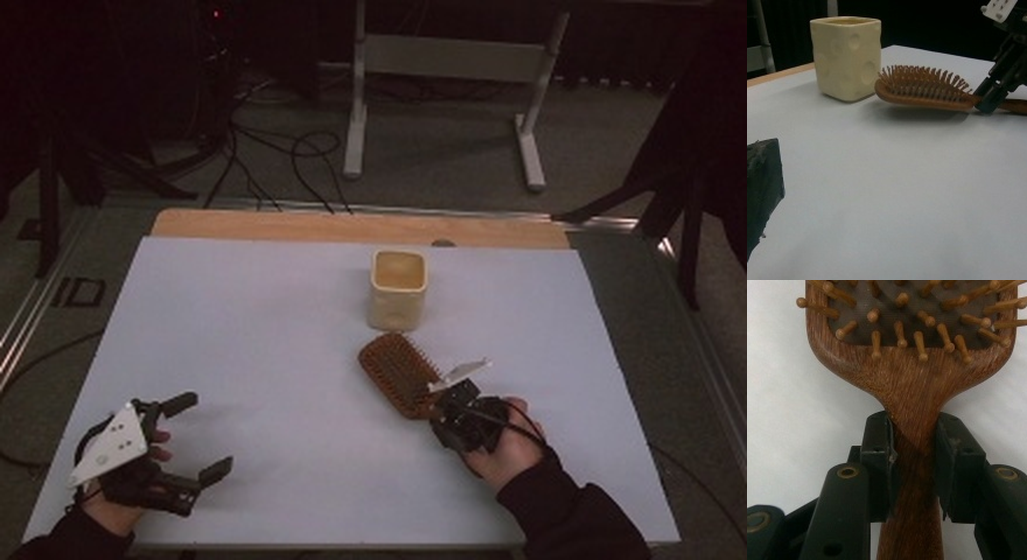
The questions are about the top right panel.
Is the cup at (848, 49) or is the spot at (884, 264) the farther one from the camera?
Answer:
The cup at (848, 49)
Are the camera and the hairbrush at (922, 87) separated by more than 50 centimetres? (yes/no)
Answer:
No
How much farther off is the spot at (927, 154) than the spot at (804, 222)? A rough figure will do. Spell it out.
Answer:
Eight centimetres
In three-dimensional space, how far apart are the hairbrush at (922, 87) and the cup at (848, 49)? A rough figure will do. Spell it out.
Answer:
Eleven centimetres
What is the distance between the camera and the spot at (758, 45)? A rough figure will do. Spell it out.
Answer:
One hundred eighty-seven centimetres
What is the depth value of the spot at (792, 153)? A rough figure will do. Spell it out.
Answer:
Twenty-seven centimetres
